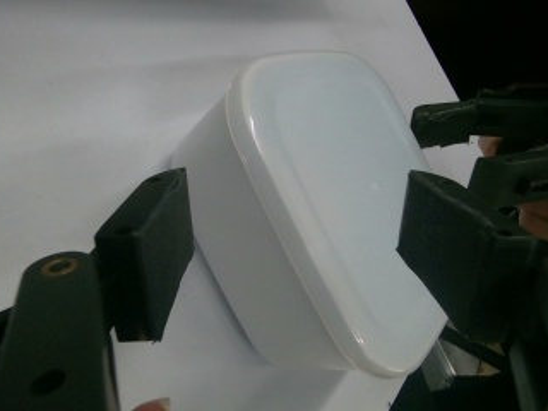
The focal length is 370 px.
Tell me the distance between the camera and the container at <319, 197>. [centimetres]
Around 13.6 cm.

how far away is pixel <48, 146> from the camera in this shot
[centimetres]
13.7 cm, roughly.

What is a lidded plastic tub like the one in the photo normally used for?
Storing food or small items

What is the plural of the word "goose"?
Geese

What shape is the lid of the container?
The lid is a rectangle with rounded corners.

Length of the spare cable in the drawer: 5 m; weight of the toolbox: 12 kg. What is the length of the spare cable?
5 m

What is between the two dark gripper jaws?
A white container with a lid

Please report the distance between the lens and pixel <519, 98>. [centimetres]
Somewhere near 22.5 cm.

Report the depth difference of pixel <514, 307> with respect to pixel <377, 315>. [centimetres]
Looks like -5.9 cm.

